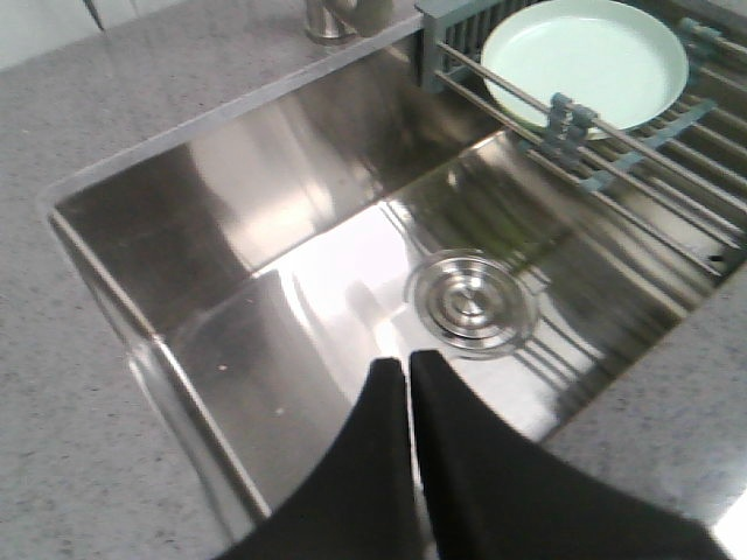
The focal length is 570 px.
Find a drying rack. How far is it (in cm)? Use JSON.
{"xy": [600, 160], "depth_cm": 46.5}
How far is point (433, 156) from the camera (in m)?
0.652
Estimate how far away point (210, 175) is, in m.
0.494
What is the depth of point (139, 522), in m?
0.268
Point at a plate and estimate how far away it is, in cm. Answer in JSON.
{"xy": [602, 53], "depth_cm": 56.7}
